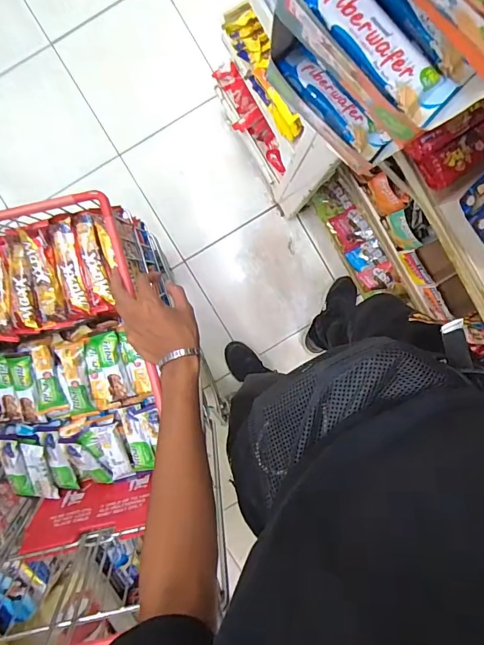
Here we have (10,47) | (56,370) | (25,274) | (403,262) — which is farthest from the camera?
(10,47)

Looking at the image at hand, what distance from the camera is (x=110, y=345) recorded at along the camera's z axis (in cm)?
68.7

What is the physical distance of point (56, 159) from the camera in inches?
51.04

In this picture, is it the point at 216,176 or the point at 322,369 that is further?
the point at 216,176

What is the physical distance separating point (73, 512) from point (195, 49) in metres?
1.425

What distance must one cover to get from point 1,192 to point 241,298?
0.848 metres

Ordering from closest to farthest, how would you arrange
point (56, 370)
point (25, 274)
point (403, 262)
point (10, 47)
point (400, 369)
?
point (400, 369) → point (25, 274) → point (56, 370) → point (403, 262) → point (10, 47)

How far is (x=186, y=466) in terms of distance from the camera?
438mm

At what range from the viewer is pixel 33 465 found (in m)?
0.702

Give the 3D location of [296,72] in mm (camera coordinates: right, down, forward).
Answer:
(56, -257, 407)

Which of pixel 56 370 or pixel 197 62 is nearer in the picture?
pixel 56 370

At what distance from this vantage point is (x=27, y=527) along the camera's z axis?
27.64 inches

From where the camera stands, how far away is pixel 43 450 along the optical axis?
0.697 meters

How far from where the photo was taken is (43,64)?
126.4 cm

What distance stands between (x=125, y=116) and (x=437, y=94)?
4.063 feet

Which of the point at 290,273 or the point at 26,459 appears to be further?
the point at 290,273

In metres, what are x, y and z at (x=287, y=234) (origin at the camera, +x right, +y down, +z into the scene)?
(0.149, -0.288, 1.292)

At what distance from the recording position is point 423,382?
1.159 ft

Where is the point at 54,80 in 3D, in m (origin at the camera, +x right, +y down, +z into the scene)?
(-0.600, -0.777, 1.272)

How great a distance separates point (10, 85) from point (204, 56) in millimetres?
636

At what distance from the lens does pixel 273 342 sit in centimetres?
130.5

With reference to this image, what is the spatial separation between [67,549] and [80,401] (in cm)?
23.3

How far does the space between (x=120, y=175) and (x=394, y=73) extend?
1.138m
